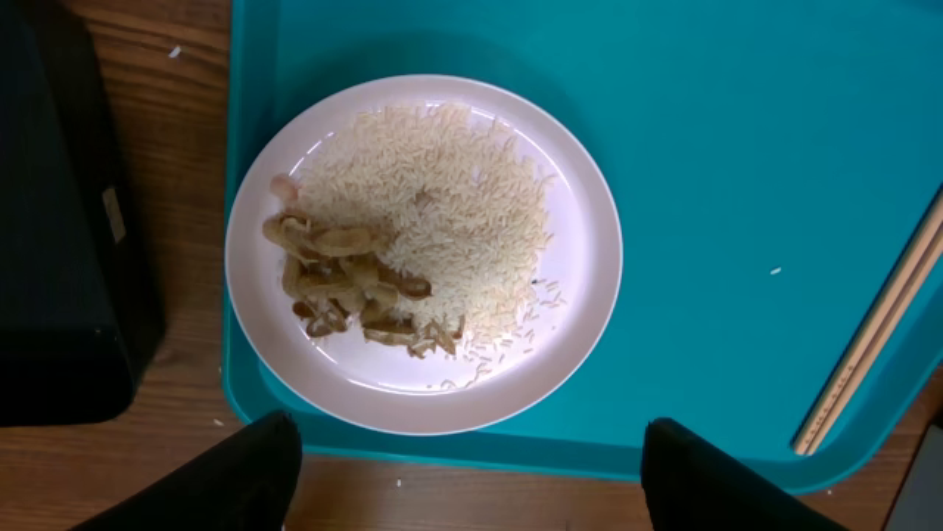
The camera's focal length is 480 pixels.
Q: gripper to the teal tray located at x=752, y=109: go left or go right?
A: right
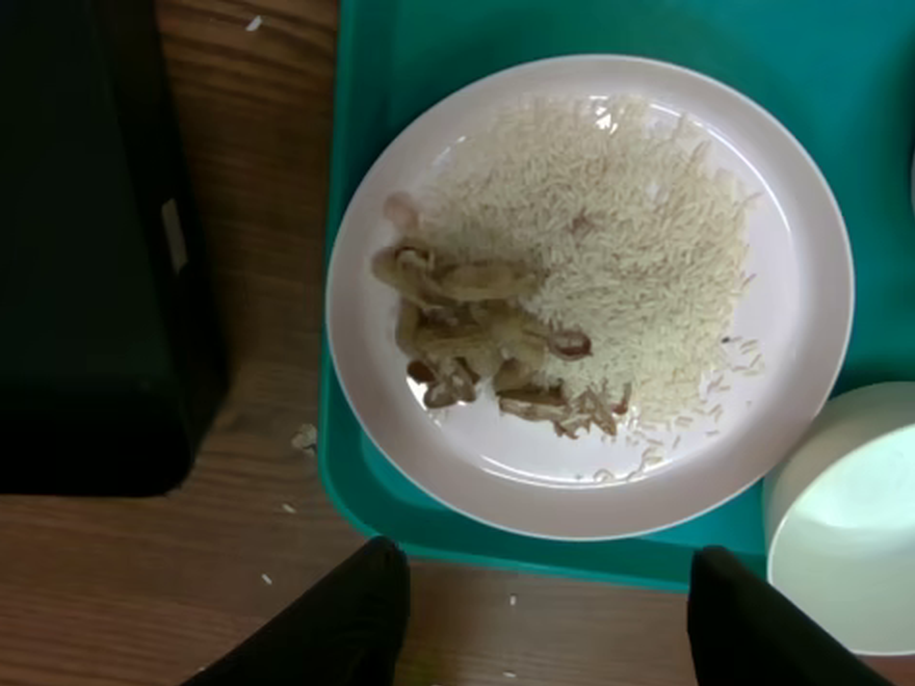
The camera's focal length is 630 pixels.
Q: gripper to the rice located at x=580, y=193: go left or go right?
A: right
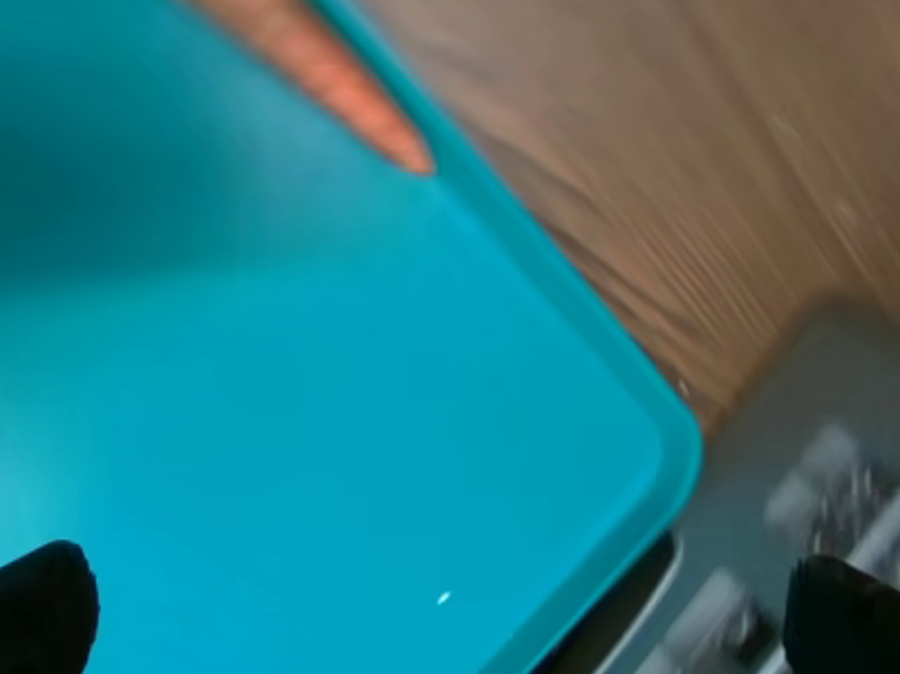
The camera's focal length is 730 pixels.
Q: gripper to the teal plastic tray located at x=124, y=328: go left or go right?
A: left
